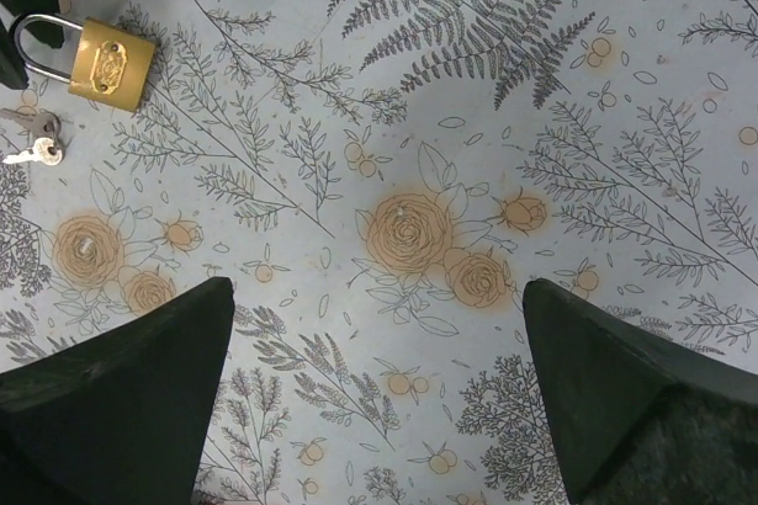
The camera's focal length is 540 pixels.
Query: Give the distance from the end effector fingertips to the small key located at <43, 153>. Measure in centimetres.
Result: The gap is 22.4 centimeters.
